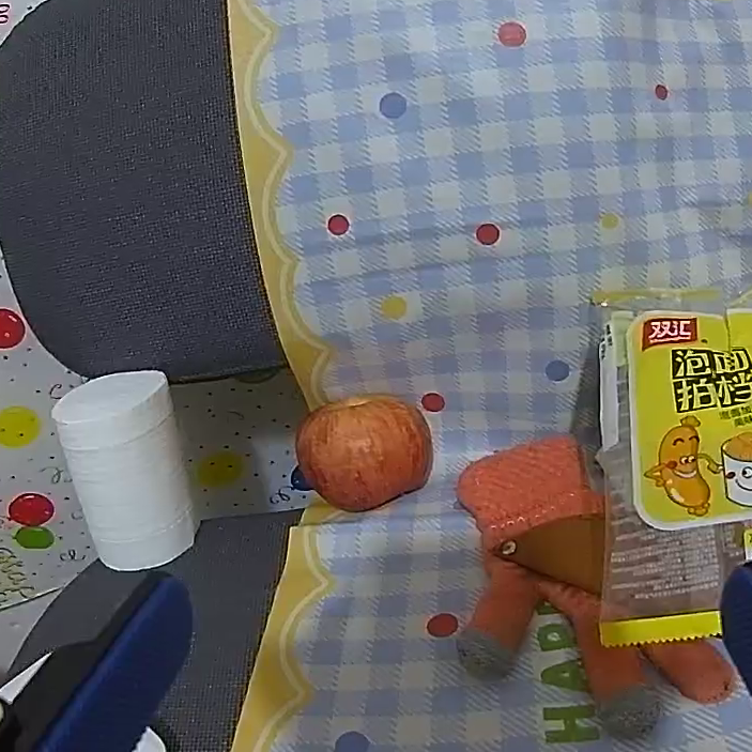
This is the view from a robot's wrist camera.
If the white paper roll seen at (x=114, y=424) tows the red apple behind it, which way is the pair heading in the image, left or right?
Left.
Would a robot that believes the red apple is further right than the orange plush toy in this view be mistaken?
Yes.
Would the centre of the photo get closer to the orange plush toy if the orange plush toy were nudged slightly leftward?
Yes.
Suppose you stand behind the camera facing the same way. Which shoulder, right or left, is the white paper roll farther from?
Right.
